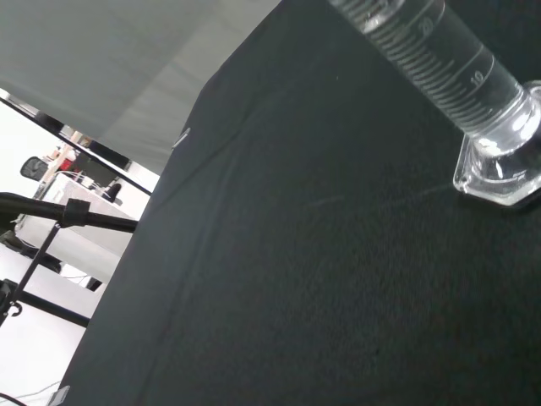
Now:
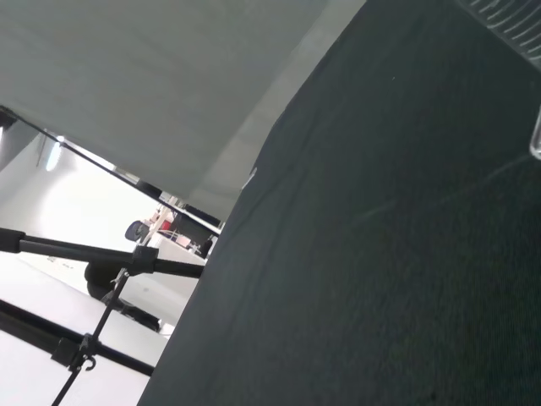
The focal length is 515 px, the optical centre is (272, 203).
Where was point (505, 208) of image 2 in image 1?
[431, 221]
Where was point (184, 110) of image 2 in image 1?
[100, 49]
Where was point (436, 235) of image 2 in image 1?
[379, 233]
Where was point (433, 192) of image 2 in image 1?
[376, 196]
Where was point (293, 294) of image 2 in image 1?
[249, 263]
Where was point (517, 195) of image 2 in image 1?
[441, 213]
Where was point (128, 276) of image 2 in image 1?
[59, 227]
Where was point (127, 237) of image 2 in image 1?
[22, 173]
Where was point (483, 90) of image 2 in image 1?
[417, 118]
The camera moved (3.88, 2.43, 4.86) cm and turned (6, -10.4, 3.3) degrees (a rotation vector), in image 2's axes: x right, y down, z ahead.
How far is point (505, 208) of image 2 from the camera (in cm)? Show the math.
In image 1: (431, 221)
Lens distortion: small
With the camera's turn undone = (431, 221) rotated by (-6, 10.4, -3.3) degrees = (545, 266)
Shift in y = 266 − 208 = 58 px
Pixels from centre = 266 − 203 = 63 px
Depth = (focal length × move down − pixels from centre × move ahead) ÷ shift = (515 × 2.43 − 63 × 4.86) ÷ 58 = (1251.45 − 306.18) ÷ 58 = 945.27 ÷ 58 = 16.3 cm
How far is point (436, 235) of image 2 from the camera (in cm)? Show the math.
In image 1: (379, 233)
Lens distortion: small
With the camera's turn undone = (379, 233) rotated by (-6, 10.4, -3.3) degrees = (487, 282)
Shift in x = 487 − 436 = 51 px
Pixels from centre = 487 − 272 = 215 px
Depth = (focal length × move right − pixels from centre × move ahead) ÷ shift = (515 × 3.88 − 215 × 4.86) ÷ 51 = (1998.2 − 1044.9) ÷ 51 = 953.3 ÷ 51 = 18.7 cm
